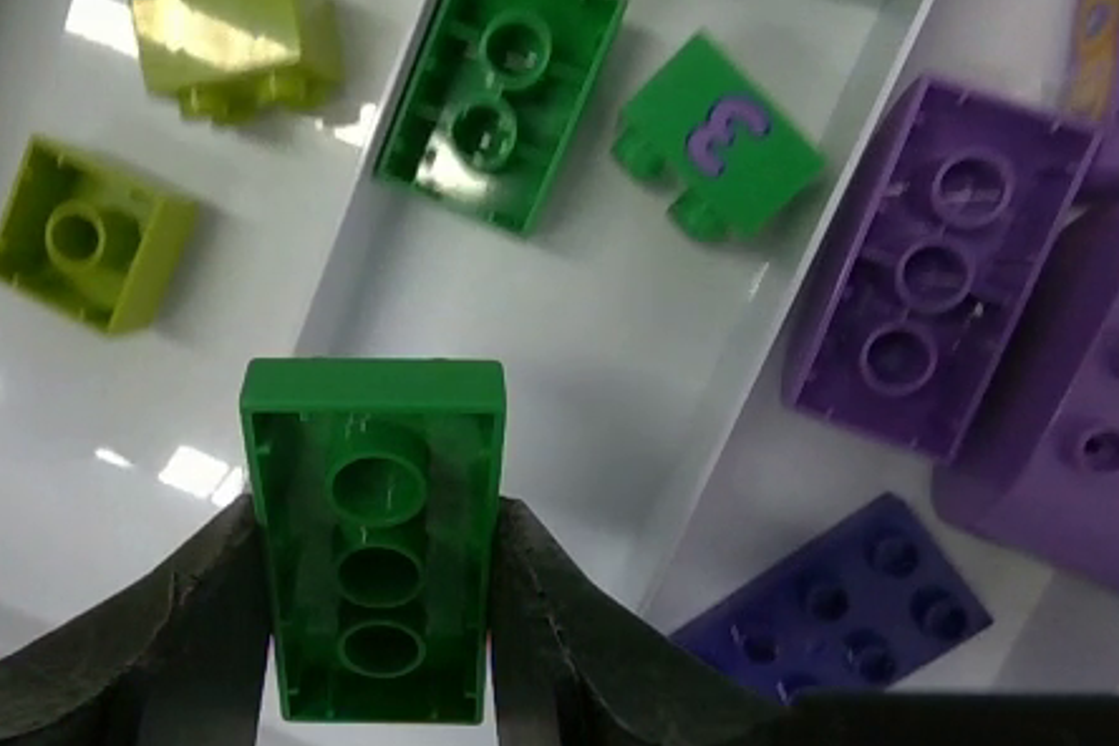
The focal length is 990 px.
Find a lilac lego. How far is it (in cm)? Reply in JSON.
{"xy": [964, 187], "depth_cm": 17.5}
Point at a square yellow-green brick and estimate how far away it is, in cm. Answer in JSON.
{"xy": [240, 39], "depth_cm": 18.1}
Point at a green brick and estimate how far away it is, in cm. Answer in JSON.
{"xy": [376, 454], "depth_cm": 12.4}
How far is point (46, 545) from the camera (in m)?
0.24
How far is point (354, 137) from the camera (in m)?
0.21
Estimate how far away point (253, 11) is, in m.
0.18
